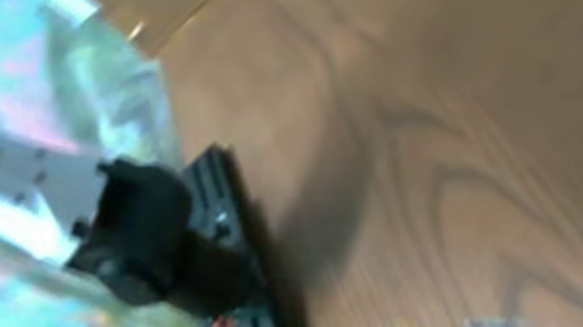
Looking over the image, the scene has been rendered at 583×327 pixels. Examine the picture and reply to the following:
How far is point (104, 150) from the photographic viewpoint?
1.05 meters

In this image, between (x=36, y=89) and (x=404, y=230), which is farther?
(x=36, y=89)

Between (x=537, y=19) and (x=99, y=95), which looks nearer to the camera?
(x=537, y=19)

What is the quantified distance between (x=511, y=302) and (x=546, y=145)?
0.12m

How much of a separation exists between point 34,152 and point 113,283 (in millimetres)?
98

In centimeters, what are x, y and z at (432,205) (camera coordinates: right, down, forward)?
(10.8, 3.3, 45.0)

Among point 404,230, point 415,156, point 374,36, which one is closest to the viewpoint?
point 404,230

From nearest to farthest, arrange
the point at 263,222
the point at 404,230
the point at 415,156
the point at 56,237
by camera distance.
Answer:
1. the point at 56,237
2. the point at 404,230
3. the point at 415,156
4. the point at 263,222

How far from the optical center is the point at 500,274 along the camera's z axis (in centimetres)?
38.0

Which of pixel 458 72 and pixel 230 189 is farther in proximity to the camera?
pixel 230 189

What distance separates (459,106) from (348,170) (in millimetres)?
115

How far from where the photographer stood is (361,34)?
0.64 metres

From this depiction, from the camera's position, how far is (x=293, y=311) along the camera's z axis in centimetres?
49.1

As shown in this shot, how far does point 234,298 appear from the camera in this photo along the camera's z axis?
0.49m

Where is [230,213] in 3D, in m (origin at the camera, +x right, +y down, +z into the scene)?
(-0.054, 0.047, 0.574)

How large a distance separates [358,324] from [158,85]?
2.243ft

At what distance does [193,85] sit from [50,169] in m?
0.44

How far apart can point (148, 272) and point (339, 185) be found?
0.18 m

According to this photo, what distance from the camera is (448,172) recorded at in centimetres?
45.5

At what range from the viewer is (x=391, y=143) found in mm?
516

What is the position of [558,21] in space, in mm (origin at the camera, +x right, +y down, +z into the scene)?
(215, -116, 460)

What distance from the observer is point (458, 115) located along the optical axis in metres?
0.48

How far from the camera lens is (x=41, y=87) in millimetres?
977
